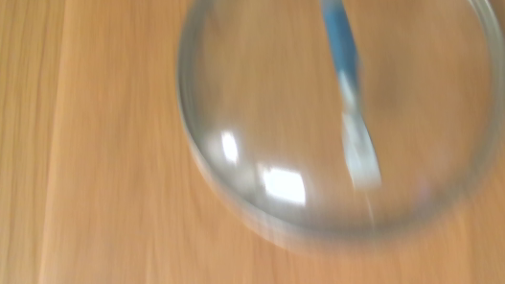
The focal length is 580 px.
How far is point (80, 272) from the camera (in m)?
0.287
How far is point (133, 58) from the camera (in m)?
0.303
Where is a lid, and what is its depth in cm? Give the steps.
Location: (403, 69)
Opposite edges: (184, 119), (498, 26)
Span in pixels = √((498 - 184)² + (119 - 26)²) = 327 px
True span ≈ 16.7 cm
Depth = focal length · true span / span in pixels = 580 · 16.7 / 327 = 29.6 cm
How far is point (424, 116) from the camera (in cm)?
29.2
